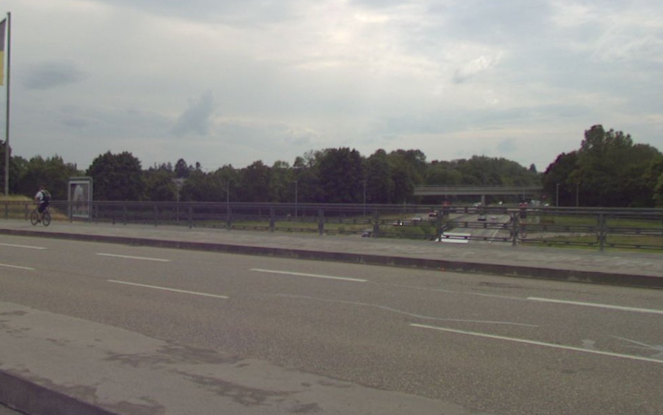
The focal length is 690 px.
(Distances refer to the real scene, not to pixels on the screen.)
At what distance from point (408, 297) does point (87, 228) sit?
894 inches

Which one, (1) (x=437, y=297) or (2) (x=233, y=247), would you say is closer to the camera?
(1) (x=437, y=297)

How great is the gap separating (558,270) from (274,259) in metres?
7.25

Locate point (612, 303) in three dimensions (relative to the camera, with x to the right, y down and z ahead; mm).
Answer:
(4206, 1399, 11337)

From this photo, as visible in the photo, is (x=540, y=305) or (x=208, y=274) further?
(x=208, y=274)

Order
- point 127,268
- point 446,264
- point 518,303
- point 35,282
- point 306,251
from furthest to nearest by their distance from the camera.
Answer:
point 306,251 → point 446,264 → point 127,268 → point 35,282 → point 518,303

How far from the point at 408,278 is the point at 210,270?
13.7ft

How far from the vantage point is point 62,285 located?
11.0 metres

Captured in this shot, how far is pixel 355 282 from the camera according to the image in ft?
43.2

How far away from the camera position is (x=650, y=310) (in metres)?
10.4

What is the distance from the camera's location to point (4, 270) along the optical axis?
13.5 m

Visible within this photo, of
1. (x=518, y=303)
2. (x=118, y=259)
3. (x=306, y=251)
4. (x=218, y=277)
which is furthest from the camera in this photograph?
(x=306, y=251)

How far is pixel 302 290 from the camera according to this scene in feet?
38.6

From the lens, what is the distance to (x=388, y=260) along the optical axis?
1678 cm

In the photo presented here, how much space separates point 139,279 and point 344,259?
6.17m

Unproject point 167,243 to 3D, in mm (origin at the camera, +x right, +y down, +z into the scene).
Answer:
(-5271, 1158, 21547)

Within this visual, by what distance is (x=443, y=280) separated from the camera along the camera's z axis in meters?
14.1

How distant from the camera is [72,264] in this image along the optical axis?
1535cm

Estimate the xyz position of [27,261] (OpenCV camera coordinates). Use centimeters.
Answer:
(-752, 131, 1614)

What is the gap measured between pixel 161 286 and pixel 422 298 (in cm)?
436

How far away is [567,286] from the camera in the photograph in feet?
44.2

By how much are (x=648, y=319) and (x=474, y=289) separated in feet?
11.2

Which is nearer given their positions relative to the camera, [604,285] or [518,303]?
[518,303]
